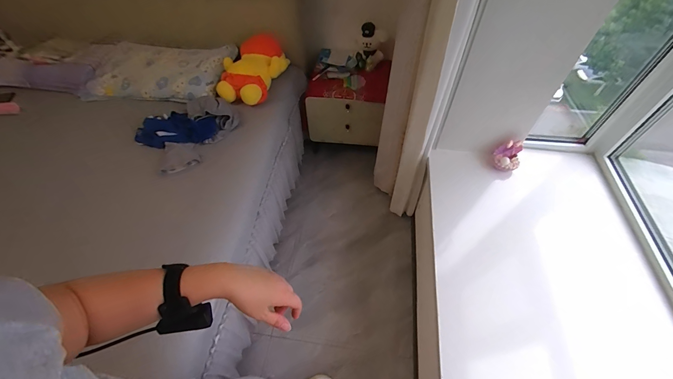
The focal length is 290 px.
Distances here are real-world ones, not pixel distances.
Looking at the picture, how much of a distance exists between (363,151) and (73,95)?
1416 millimetres

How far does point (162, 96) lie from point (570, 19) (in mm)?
1526

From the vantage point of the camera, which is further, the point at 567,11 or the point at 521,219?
the point at 521,219

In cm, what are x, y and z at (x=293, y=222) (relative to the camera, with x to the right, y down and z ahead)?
(-23.3, 17.8, 158.7)

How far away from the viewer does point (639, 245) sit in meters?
1.208

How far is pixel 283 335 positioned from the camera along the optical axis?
1.272m

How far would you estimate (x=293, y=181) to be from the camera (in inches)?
62.75

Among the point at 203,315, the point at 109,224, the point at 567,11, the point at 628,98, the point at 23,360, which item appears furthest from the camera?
the point at 109,224

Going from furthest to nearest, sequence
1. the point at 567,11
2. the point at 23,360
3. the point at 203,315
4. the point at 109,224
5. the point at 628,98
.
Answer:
the point at 109,224, the point at 628,98, the point at 567,11, the point at 203,315, the point at 23,360

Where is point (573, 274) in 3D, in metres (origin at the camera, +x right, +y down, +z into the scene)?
(1.208, 0.434, 1.489)

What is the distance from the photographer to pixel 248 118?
1316mm

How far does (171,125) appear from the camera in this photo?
117.9 cm

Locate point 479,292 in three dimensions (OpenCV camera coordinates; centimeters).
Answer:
(95.3, 68.1, 194.4)

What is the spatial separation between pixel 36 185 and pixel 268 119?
1247 mm

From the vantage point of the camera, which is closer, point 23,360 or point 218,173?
point 23,360

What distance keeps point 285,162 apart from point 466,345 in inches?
63.69

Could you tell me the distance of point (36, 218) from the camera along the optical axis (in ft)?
4.994

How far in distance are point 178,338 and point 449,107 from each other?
119.1 cm

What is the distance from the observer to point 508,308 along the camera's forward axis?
1.772 metres

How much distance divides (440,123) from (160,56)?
3.892 ft

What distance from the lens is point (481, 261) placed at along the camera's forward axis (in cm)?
198.2

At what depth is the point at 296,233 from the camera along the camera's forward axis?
1.557 m

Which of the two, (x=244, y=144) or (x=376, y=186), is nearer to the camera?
(x=244, y=144)
